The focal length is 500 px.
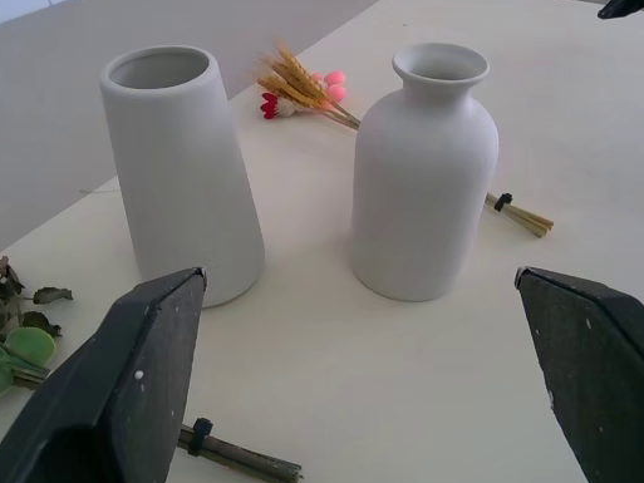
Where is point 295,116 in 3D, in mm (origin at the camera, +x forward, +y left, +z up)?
(466, 25, 117)

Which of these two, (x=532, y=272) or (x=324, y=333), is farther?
(x=324, y=333)

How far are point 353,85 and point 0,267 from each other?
360 millimetres

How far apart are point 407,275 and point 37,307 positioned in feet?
0.75

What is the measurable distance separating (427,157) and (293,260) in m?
0.12

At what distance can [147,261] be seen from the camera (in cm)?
28.1

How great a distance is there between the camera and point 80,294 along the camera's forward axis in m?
0.31

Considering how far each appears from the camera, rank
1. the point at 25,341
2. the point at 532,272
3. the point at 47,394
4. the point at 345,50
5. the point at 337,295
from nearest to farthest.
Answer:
the point at 47,394 < the point at 532,272 < the point at 25,341 < the point at 337,295 < the point at 345,50

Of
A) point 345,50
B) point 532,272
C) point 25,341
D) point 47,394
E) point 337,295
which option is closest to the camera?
point 47,394

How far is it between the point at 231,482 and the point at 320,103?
329 mm

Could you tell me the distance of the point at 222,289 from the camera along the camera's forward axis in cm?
29.6

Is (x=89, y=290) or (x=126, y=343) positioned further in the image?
(x=89, y=290)

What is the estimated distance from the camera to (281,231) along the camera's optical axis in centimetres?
35.1

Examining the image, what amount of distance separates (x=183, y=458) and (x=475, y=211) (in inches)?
7.79

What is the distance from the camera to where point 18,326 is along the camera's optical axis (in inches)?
10.84

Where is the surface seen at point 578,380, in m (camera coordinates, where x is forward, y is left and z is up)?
(0.081, -0.042, -0.023)

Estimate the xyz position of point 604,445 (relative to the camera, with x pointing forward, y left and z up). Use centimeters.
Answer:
(7.4, -4.2, -3.1)

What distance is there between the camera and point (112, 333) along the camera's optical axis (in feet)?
0.23

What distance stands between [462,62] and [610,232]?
0.605ft

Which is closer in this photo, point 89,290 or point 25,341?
point 25,341

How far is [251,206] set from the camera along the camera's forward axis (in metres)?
0.29

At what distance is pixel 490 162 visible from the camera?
25.5 centimetres

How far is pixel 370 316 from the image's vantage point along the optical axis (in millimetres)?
298
